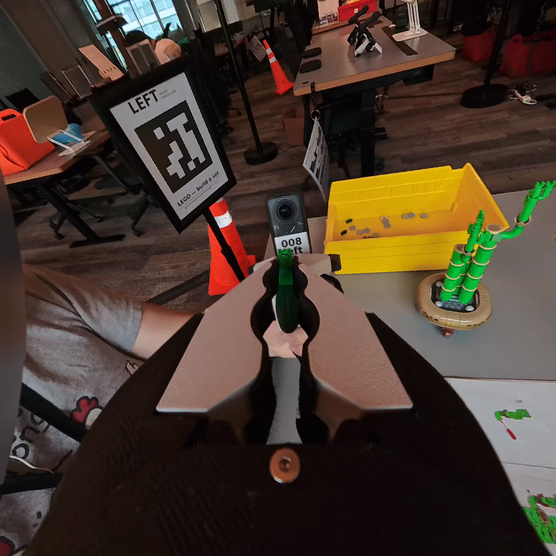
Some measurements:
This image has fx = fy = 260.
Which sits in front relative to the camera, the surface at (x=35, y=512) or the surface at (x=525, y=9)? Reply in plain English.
Looking at the surface at (x=35, y=512) and the surface at (x=525, y=9), what sits nearer the lens is the surface at (x=35, y=512).
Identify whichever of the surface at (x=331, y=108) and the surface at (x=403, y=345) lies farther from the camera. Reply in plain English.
Comparing the surface at (x=331, y=108) with the surface at (x=403, y=345), the object at greater depth is the surface at (x=331, y=108).
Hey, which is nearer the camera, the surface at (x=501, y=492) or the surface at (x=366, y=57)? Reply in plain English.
Comparing the surface at (x=501, y=492) and the surface at (x=366, y=57), the smaller distance from the camera belongs to the surface at (x=501, y=492).
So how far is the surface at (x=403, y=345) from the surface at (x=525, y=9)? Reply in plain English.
The estimated distance from the surface at (x=525, y=9) to the surface at (x=403, y=345) is 4.22m.
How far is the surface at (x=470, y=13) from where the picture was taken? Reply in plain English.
From the viewpoint of this photo, the surface at (x=470, y=13) is 3.20m away.
